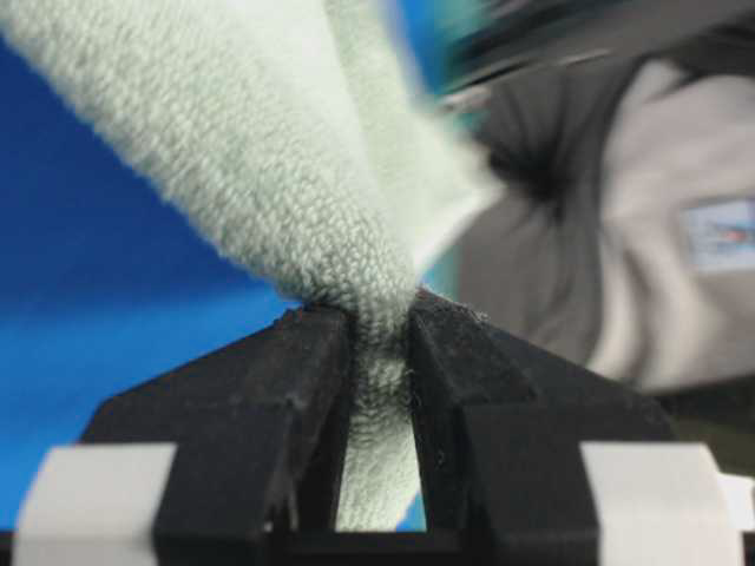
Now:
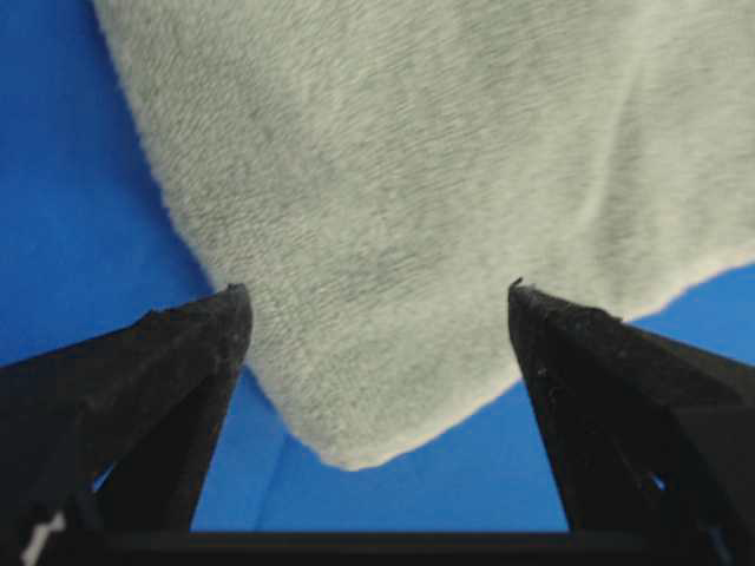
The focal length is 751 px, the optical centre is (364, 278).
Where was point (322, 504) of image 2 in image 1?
out of view
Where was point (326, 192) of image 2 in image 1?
out of view
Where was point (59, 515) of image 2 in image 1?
on the gripper
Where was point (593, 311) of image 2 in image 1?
on the gripper
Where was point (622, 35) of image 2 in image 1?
out of view
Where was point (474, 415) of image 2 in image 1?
out of view
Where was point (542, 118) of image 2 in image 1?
out of view
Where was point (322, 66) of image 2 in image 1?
out of view
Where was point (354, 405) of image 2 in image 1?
out of view
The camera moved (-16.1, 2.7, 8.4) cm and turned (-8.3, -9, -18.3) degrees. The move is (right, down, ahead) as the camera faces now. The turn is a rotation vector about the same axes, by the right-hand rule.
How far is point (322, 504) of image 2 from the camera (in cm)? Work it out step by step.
In image 1: out of view, so can't triangulate
Depth ≈ 24.3 cm
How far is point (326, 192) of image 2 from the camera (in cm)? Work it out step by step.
In image 1: out of view, so can't triangulate
Depth ≈ 17.7 cm
